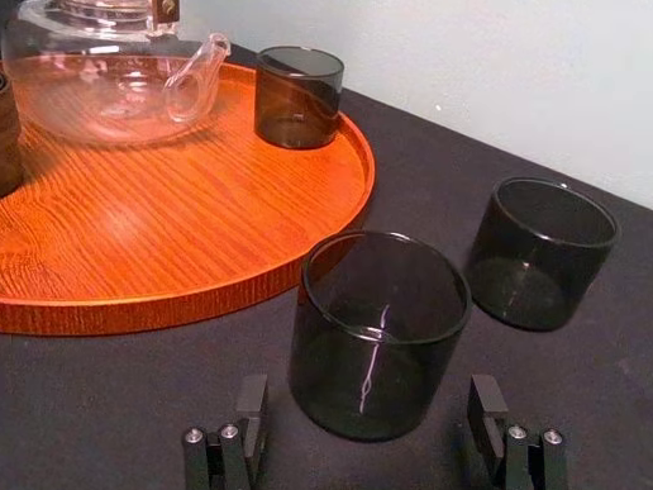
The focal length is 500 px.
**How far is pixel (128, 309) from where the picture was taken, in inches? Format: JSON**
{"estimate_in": 8.7}

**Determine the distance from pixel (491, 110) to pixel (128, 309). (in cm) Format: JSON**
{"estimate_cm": 37.3}

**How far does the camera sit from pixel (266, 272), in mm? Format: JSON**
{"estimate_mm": 247}

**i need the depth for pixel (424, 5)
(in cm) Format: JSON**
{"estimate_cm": 45.5}

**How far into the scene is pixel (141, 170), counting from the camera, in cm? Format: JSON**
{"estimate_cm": 33.6}

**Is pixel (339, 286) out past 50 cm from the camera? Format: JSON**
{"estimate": false}

